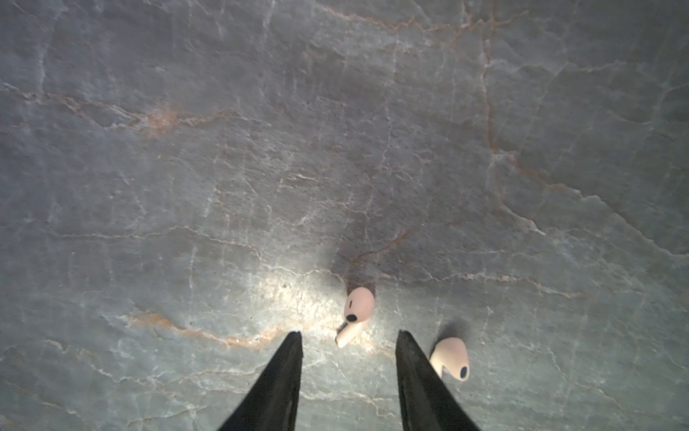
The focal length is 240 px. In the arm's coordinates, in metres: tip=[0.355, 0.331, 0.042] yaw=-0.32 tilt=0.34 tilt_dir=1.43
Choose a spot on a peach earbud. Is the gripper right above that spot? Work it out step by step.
Peach earbud: pixel (360, 306)
Going straight down, the gripper lands at: (350, 317)
Error right in the picture ≈ 0.005 m
Error up in the picture ≈ 0.005 m
Picture right, in the arm's axes = (cos(yaw), sin(yaw)) = (cos(-0.32), sin(-0.32)) = (0.949, -0.315)
Picture up, in the arm's axes = (-sin(yaw), cos(yaw)) = (0.315, 0.949)
Move = error right · picture right + error up · picture up = 0.005 · (0.949, -0.315) + 0.005 · (0.315, 0.949) = (0.006, 0.003) m
Target = tip + move = (0.355, 0.331) + (0.006, 0.003) = (0.361, 0.334) m
Distance to move = √(0.006² + 0.003²) = 0.007 m
Lined up (within 0.02 m)? 0.007 < 0.02, so yes
